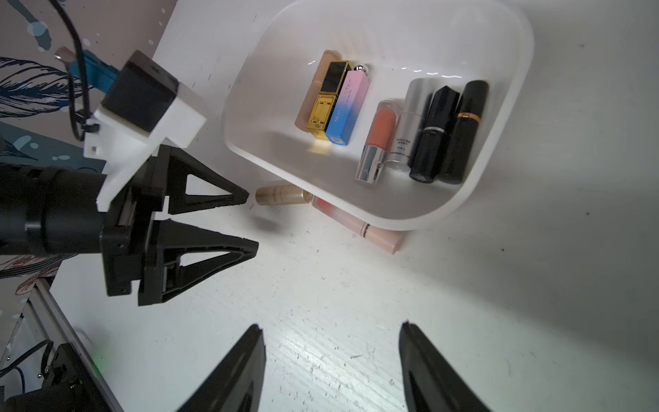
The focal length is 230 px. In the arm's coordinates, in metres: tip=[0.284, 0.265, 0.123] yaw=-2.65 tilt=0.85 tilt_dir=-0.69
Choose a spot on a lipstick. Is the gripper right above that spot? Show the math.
Lipstick: at (433, 139)
Where the gripper would land: (385, 308)
Error right in the image ≈ 0.052 m
Error up in the image ≈ 0.127 m
Image right, in the arm's axes = (cos(yaw), sin(yaw)) = (cos(-2.65), sin(-2.65)) = (-0.882, -0.472)
Image up, in the arm's axes = (-sin(yaw), cos(yaw)) = (0.472, -0.882)
Move = error right * image right + error up * image up = 0.052 * (-0.882, -0.472) + 0.127 * (0.472, -0.882) = (0.014, -0.137) m
Goal = tip + move = (0.284, 0.265) + (0.014, -0.137) = (0.298, 0.128) m
Distance to move = sqrt(0.014^2 + (-0.137)^2) = 0.138 m
Lined up (within 0.02 m)? 0.138 >= 0.02, so no
